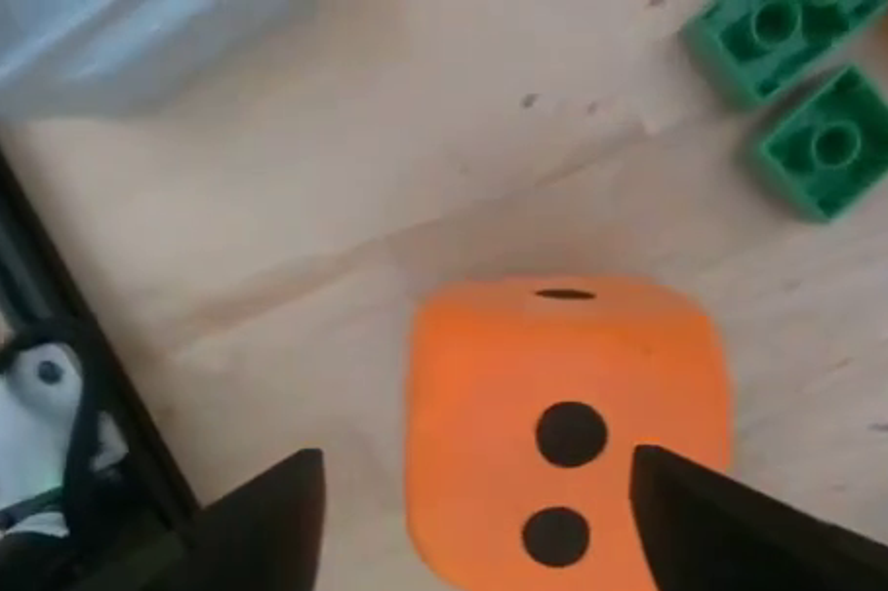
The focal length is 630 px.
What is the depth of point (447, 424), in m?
0.153
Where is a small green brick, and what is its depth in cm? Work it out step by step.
Position in the image: (842, 143)
Edges: (800, 106), (870, 190)
Apparent size = √((870 − 800)² + (190 − 106)²) = 109 px
True size ≈ 3.1 cm
Depth = focal length × true size / apparent size = 630 × 3.1 / 109 = 17.9 cm
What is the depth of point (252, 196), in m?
0.223
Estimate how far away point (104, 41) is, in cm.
16.7
